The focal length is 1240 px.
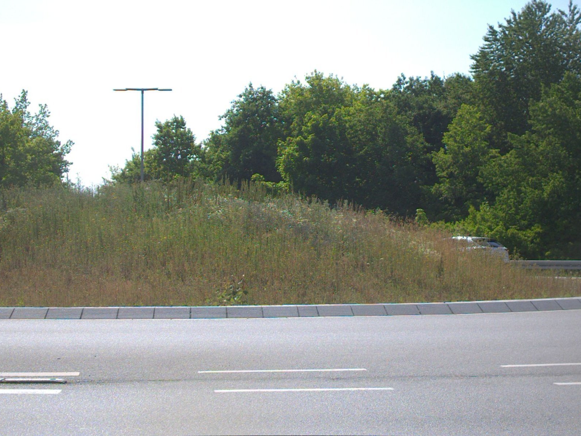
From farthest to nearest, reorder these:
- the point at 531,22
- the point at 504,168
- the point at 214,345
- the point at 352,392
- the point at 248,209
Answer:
the point at 531,22, the point at 504,168, the point at 248,209, the point at 214,345, the point at 352,392

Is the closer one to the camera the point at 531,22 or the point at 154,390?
the point at 154,390

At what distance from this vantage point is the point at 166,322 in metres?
17.2

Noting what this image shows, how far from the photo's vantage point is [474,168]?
67.3 meters

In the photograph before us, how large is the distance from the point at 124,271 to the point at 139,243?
70.2 inches

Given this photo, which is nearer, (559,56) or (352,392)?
(352,392)

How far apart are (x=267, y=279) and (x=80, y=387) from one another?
13208 millimetres

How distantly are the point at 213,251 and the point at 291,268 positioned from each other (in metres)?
1.86

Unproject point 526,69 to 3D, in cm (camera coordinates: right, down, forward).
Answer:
(1411, -878, 7440)

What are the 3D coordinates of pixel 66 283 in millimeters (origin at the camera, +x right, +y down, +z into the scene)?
(-4263, 1233, 23686)

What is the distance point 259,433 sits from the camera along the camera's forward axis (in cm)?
845

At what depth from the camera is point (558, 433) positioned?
331 inches

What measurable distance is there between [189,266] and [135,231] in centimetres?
304

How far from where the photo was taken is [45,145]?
78668 mm

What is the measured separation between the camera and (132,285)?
2268cm

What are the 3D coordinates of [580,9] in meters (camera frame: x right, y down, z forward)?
(17.23, -12.27, 73.87)

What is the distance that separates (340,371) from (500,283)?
47.2ft

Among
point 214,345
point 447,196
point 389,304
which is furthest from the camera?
point 447,196

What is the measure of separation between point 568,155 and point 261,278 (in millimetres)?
33358

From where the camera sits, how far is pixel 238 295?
20458mm

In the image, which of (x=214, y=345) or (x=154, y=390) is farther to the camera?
(x=214, y=345)

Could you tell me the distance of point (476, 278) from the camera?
82.0ft

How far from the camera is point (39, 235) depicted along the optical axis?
27757mm
